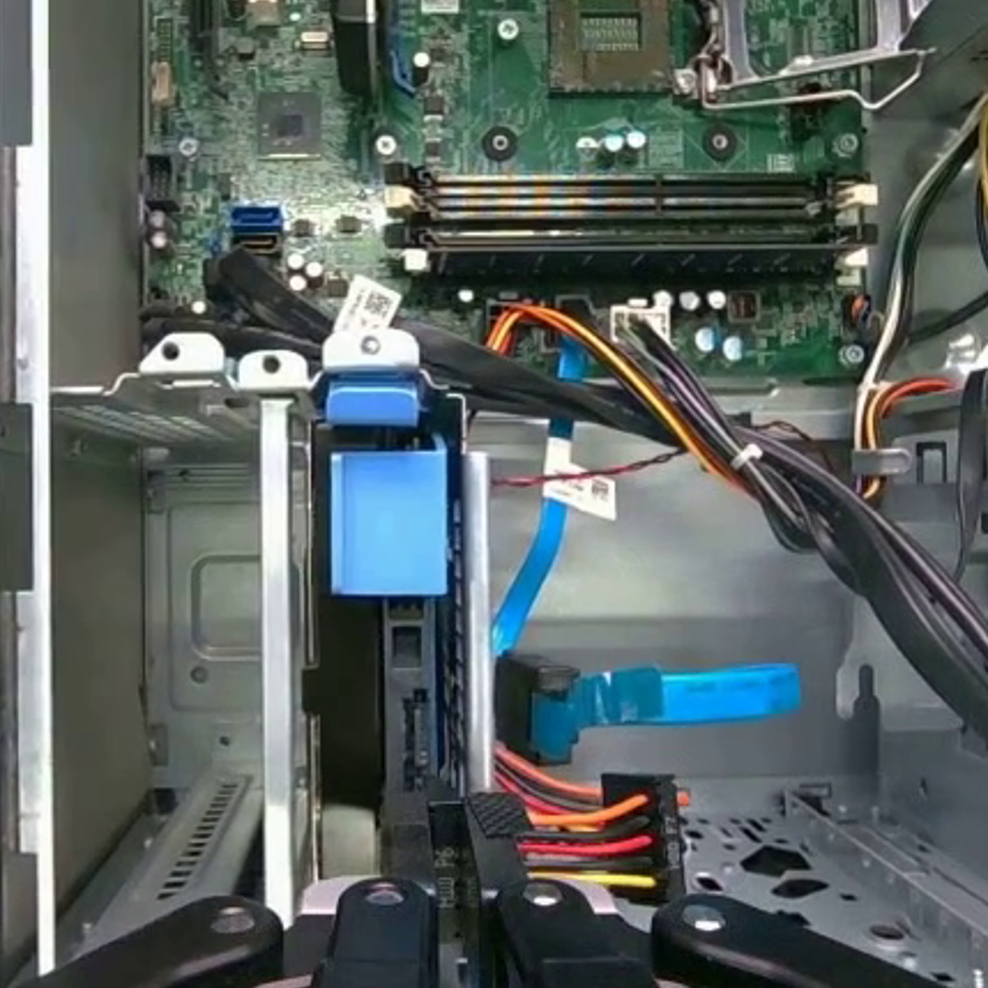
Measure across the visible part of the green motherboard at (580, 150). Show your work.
True size ≈ 24.4 cm
Endpoints: (146, 150), (862, 150)
Size in the image = 862 - 146 = 716 px
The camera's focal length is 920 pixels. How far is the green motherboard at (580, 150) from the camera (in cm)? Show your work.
Depth = focal length × true size / size in the image = 920 × 24.4 / 716 = 31.4 cm
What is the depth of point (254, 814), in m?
0.269
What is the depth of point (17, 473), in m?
0.156
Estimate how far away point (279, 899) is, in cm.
16.7
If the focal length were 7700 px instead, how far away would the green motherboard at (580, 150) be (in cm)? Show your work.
Depth = focal length × true size / size in the image = 7700 × 24.4 / 716 = 262.4 cm
